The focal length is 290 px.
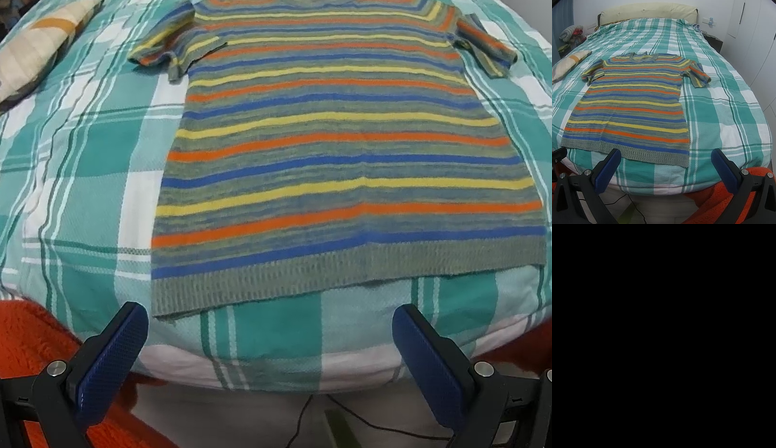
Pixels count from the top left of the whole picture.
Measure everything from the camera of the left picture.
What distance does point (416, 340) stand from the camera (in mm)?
89

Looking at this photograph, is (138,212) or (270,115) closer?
(138,212)

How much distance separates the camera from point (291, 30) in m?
0.344

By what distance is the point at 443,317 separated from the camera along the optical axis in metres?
0.218

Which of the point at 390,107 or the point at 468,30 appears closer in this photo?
the point at 390,107

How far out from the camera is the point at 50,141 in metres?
0.283

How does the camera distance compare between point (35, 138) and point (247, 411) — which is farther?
point (247, 411)

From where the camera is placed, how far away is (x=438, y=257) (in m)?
0.217

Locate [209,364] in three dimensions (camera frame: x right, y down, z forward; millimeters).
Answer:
(-60, 129, 243)

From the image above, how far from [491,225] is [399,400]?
58.9 centimetres

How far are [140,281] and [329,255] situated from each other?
15.6 centimetres

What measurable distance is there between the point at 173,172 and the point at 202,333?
0.144 metres

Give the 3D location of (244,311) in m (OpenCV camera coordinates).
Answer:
(-0.025, 0.069, 0.226)

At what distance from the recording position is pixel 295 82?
0.964 ft

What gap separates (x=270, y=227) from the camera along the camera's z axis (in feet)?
0.761

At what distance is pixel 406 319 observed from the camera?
9.9cm

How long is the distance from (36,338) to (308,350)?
240 mm
